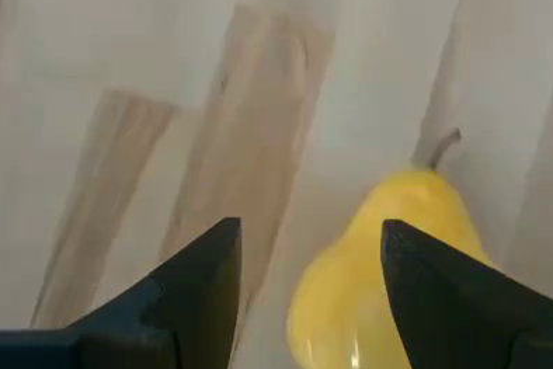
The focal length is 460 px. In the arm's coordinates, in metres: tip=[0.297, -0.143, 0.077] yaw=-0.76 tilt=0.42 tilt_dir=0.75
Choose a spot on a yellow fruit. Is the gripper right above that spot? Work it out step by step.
Yellow fruit: pixel (344, 341)
Going straight down, the gripper lands at: (289, 216)
Offset right in the image ~ 0.017 m
Offset up in the image ~ -0.043 m
Image right, in the arm's axes = (cos(yaw), sin(yaw)) = (cos(-0.76), sin(-0.76)) = (0.725, -0.689)
Image up, in the arm's axes = (-sin(yaw), cos(yaw)) = (0.689, 0.725)
Move = offset right * image right + offset up * image up = 0.017 * (0.725, -0.689) + (-0.043) * (0.689, 0.725) = (-0.017, -0.043) m
Goal = tip + move = (0.297, -0.143) + (-0.017, -0.043) = (0.280, -0.186) m
Length of the move = sqrt((-0.017)**2 + (-0.043)**2) = 0.046 m
Lined up (within 0.02 m)? 0.046 >= 0.02, so no
